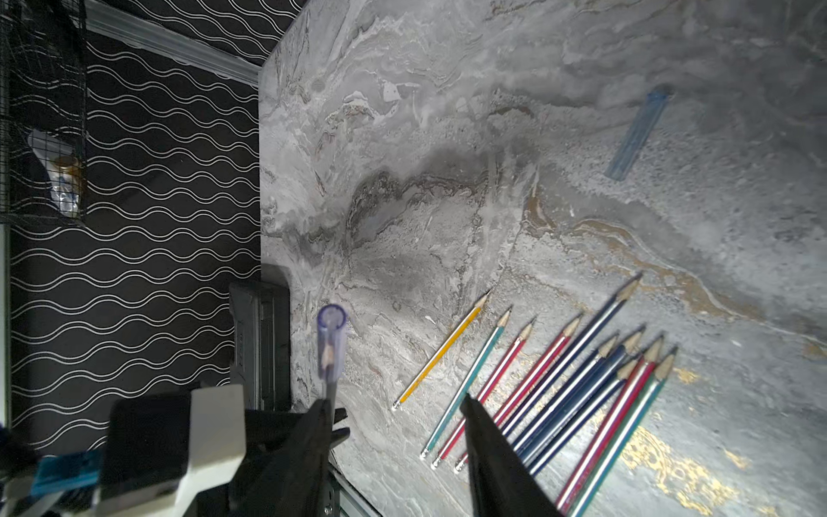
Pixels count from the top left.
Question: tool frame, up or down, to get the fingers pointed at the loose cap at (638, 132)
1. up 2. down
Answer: 1

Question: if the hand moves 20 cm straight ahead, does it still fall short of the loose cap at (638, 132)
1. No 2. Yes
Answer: 1

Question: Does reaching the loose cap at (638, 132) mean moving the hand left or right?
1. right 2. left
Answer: 1

